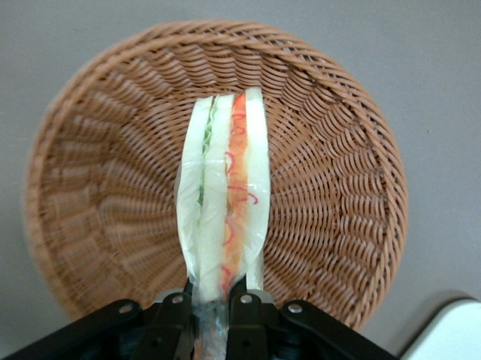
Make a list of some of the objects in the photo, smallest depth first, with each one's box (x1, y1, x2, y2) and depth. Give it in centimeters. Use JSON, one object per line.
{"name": "brown wicker basket", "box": [26, 21, 407, 328], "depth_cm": 25.6}
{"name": "white plastic object", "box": [401, 299, 481, 360], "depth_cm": 29.8}

